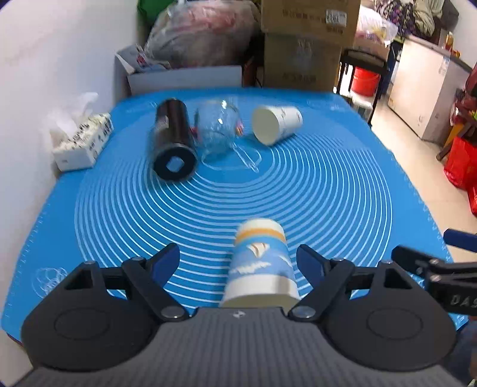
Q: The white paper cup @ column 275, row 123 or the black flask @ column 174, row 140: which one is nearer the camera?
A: The black flask
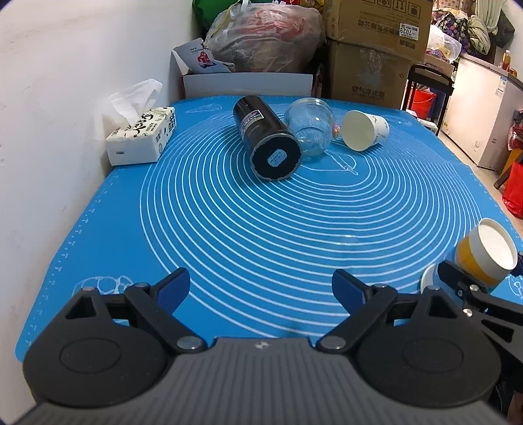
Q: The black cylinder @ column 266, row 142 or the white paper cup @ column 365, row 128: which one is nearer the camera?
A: The black cylinder
